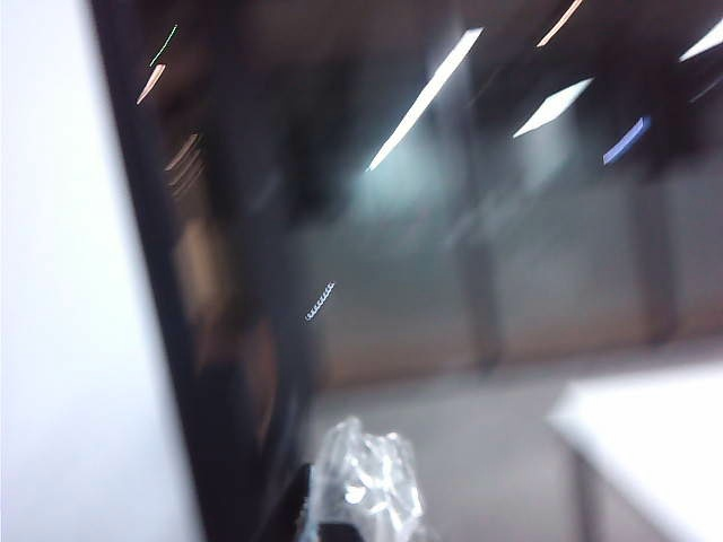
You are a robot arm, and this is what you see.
The camera depth at the point at (339, 353) is 9.1 ft.
Of the point at (423, 473) and the point at (470, 260), the more remote from the camera is the point at (470, 260).
As the crow flies, the point at (342, 291) to the point at (423, 473) is 3.4 ft.
Measured in 3D, the distance from the point at (470, 260) to the point at (442, 420) is 2.8 ft.
In camera coordinates, the point at (342, 291) has a depth of 9.0 ft.
The distance between the lens and the point at (333, 343) is 9.1 ft.
In this image, the depth of the point at (582, 323) is roughly 9.5 ft.
